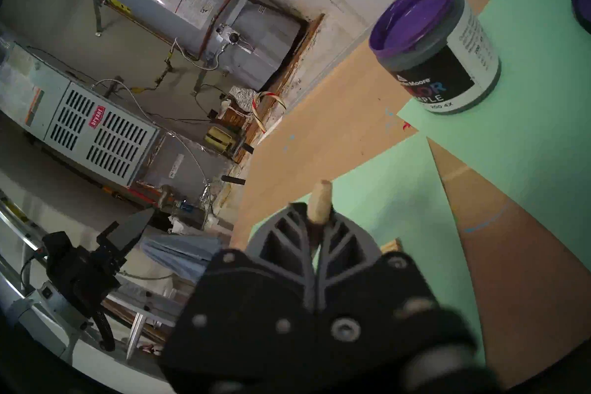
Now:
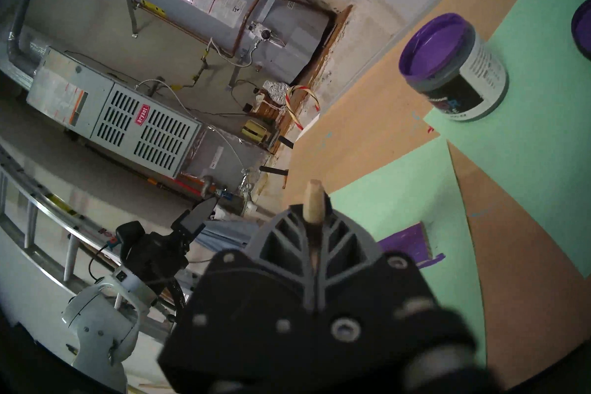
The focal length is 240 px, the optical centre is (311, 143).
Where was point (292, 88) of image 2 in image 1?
[259, 95]
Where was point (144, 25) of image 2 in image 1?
[109, 23]
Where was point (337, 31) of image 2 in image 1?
[308, 39]
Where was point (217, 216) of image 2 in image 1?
[175, 229]
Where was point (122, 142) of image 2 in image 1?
[74, 145]
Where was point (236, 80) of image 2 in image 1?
[202, 85]
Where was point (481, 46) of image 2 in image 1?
[472, 14]
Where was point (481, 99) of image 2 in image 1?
[471, 83]
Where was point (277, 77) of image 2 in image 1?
[245, 83]
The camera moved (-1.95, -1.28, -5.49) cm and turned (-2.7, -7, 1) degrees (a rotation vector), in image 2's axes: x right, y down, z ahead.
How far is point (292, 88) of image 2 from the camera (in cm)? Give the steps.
In image 1: (259, 95)
Lens distortion: small
Corrected for the turn = (259, 95) rotated by (2.7, 7, -1) degrees = (288, 85)
Disparity in x = 288 - 292 = -4 px, too small to triangulate
Estimated depth ≈ 137.0 cm
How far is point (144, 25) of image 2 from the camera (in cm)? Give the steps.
In image 1: (109, 23)
Lens distortion: too large to triangulate
Estimated depth ≈ 173.2 cm
